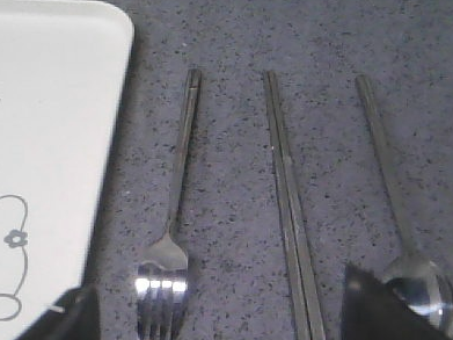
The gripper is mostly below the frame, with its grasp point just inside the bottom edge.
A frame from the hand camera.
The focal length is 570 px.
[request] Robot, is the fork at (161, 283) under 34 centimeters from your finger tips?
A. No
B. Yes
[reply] B. Yes
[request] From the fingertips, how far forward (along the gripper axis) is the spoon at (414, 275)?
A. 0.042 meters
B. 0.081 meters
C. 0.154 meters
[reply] C. 0.154 meters
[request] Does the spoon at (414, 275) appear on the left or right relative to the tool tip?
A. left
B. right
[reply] B. right
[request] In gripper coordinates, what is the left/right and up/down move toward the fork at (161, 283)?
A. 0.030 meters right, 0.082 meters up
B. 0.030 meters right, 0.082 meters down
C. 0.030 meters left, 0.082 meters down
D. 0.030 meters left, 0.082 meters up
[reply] C. 0.030 meters left, 0.082 meters down
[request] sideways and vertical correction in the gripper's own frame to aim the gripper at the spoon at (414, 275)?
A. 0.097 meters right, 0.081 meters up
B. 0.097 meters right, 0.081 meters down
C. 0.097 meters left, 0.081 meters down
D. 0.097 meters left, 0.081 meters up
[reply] B. 0.097 meters right, 0.081 meters down
